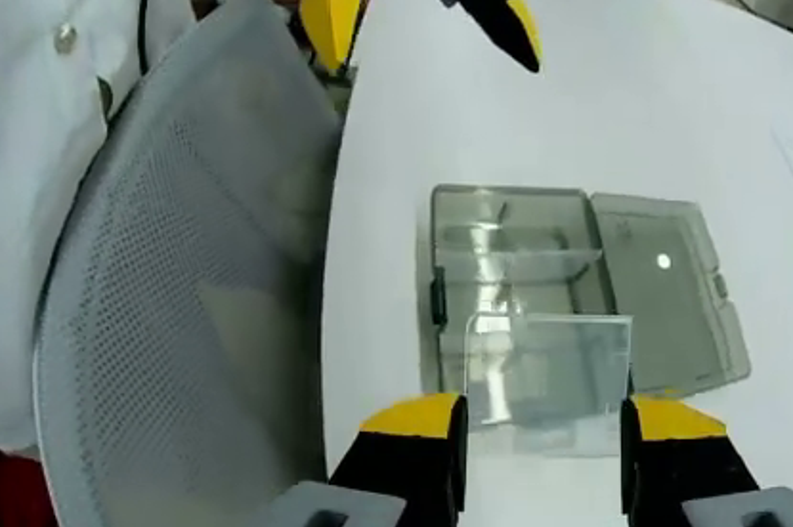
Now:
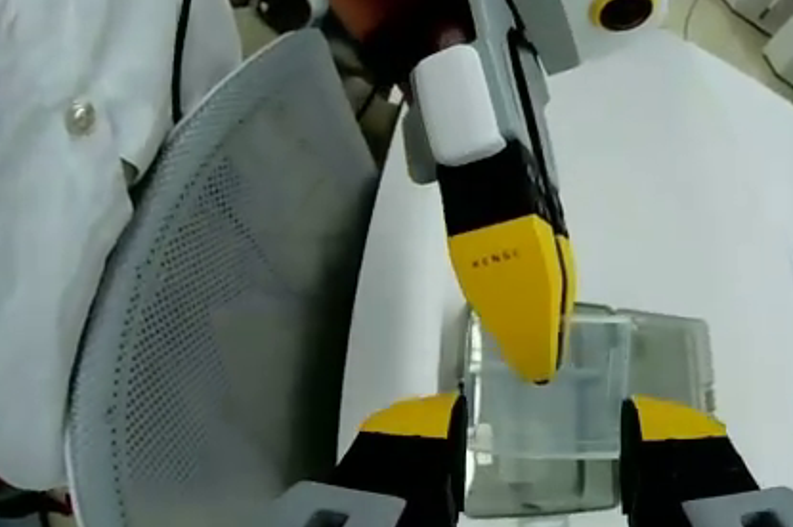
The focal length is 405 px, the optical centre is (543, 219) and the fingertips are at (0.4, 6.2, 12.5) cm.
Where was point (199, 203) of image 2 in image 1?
[167, 140]
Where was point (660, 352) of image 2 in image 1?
[652, 239]
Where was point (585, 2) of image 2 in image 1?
out of view
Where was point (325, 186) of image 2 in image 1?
[289, 135]
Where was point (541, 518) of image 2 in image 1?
[544, 425]
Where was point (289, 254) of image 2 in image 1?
[257, 196]
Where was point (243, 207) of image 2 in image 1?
[208, 147]
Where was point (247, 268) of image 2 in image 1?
[216, 204]
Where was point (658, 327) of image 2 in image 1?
[644, 213]
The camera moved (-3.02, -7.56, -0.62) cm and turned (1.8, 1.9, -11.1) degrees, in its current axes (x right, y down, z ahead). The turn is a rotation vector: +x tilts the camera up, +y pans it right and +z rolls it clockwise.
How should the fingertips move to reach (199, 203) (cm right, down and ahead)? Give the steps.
Same point in image 1: (167, 140)
Lens distortion: too large to triangulate
Depth by eye: about 15.9 cm
Right of the camera: about -18.5 cm
Down from the camera: about -0.9 cm
Offset = (right, down, depth) - fingertips = (-18.5, -0.9, 15.9) - (0.4, 6.2, 12.5) = (-18.9, -7.1, 3.4) cm
Between the fingers? no
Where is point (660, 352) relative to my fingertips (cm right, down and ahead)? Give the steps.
Same point in image 1: (652, 239)
Lens distortion: too large to triangulate
Depth by eye: about 33.4 cm
Right of the camera: about 10.3 cm
Down from the camera: about 11.8 cm
Offset = (right, down, depth) - fingertips = (10.3, 11.8, 33.4) - (0.4, 6.2, 12.5) = (9.9, 5.6, 20.9) cm
Between the fingers? no
